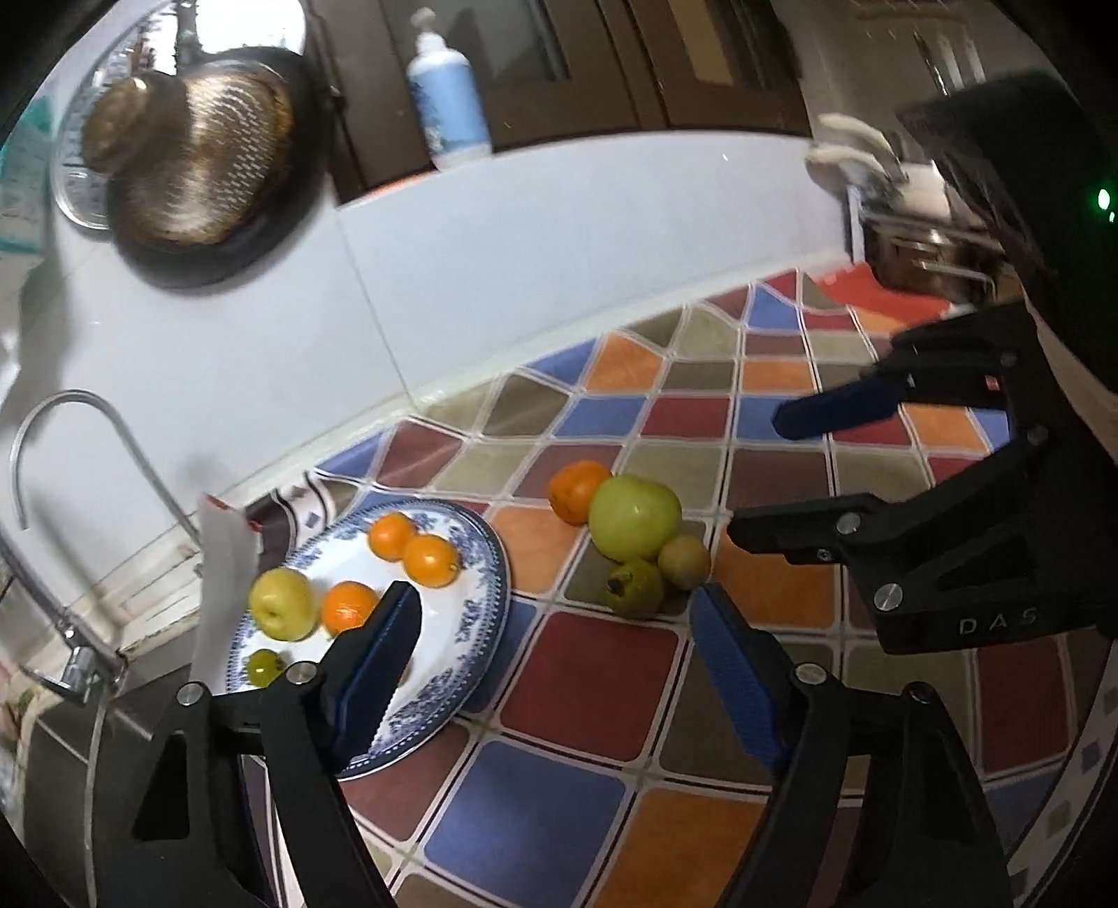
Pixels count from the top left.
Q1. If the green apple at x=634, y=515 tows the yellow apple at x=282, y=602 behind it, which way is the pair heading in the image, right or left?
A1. right

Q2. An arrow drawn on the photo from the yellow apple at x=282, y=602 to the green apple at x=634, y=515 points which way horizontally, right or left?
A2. right

